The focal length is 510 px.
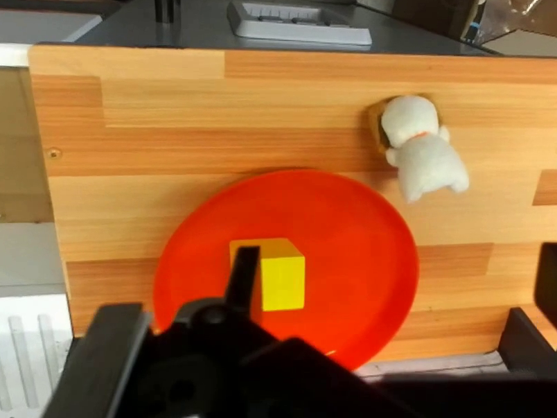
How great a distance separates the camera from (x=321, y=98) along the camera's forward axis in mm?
326

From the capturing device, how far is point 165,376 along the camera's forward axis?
100 millimetres

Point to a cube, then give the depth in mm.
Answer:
[283, 283], 340 mm

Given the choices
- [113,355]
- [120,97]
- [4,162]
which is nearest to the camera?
[113,355]

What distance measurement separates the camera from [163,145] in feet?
1.089

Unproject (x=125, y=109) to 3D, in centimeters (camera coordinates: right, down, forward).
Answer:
(-9.4, -6.1, 32.2)

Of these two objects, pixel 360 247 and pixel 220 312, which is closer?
pixel 220 312

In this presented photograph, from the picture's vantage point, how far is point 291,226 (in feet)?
1.172

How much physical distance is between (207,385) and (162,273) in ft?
0.857

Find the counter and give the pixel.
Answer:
(288,106)

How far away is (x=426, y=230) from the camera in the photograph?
377mm

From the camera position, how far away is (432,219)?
0.372 m

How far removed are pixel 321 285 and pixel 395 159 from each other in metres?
0.111

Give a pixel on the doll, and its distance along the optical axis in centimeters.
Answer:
(426, 157), 31.5 centimeters

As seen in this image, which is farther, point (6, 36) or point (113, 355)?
point (6, 36)

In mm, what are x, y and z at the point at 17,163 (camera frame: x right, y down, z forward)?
(-208, -37, 425)

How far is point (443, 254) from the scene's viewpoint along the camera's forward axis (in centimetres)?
38.9

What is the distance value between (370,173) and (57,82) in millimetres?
207

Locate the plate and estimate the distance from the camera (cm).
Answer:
[350, 233], 36.3 cm

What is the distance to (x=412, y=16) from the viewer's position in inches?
30.19

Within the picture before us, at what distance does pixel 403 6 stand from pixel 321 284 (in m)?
0.613
